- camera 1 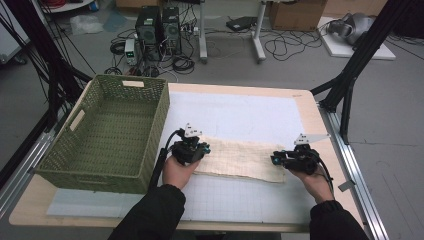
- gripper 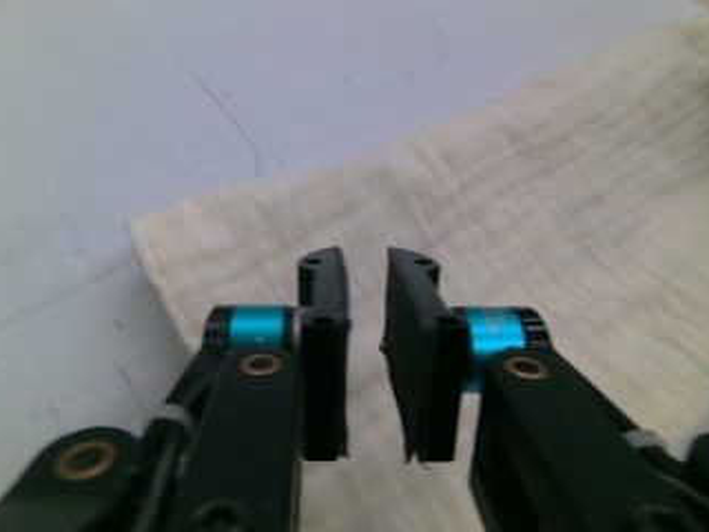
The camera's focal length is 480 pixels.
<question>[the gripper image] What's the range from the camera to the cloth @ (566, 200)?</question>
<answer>The depth is 19.8 cm.</answer>
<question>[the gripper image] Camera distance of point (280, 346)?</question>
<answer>About 7.9 cm from the camera.</answer>
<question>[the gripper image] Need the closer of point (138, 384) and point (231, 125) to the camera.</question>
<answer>Should be point (138, 384).</answer>
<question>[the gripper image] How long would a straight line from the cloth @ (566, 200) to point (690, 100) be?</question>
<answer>My estimate is 10.2 cm.</answer>
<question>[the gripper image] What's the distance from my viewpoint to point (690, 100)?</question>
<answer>Approximately 24.1 cm.</answer>
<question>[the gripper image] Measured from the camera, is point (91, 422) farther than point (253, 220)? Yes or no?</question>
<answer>No.</answer>
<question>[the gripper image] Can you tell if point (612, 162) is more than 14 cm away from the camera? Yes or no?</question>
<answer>Yes.</answer>
